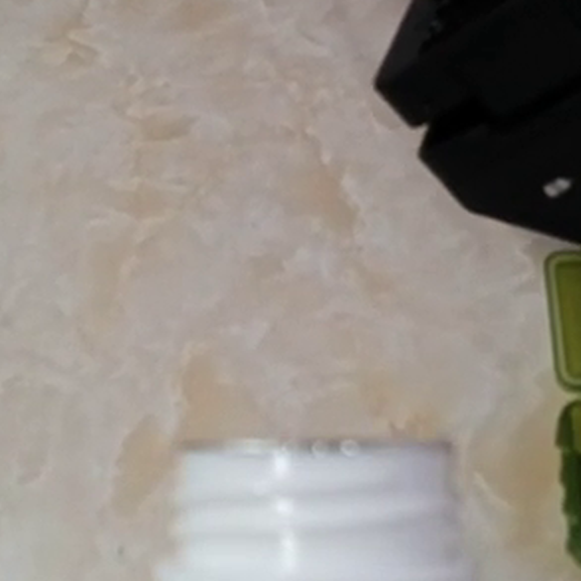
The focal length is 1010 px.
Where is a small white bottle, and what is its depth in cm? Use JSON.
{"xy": [316, 548], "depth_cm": 7.6}
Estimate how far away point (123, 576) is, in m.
0.231
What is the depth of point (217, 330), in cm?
28.3
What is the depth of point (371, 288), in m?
0.288
